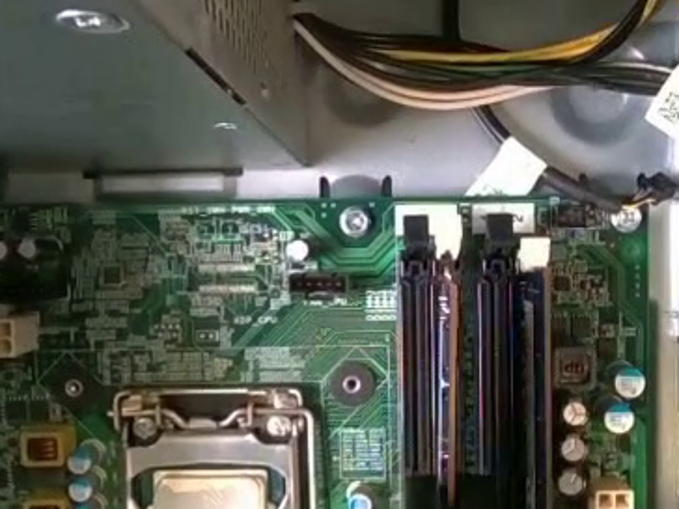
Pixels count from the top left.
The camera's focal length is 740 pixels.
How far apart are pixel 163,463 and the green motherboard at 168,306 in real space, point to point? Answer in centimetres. Straight-line distance, pixel 163,463 to the green motherboard at 168,306: 4.1 centimetres.
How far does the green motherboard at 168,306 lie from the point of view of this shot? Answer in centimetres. Along the camera's viewing axis, the green motherboard at 168,306 is 20.0 centimetres out.
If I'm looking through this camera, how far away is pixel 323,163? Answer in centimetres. The range from the camera to pixel 323,163 is 20.6 centimetres.
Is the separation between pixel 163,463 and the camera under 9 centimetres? Nope
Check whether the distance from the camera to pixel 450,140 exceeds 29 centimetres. Nope
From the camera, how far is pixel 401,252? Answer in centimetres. From the lens, pixel 401,252 is about 18.6 centimetres away.
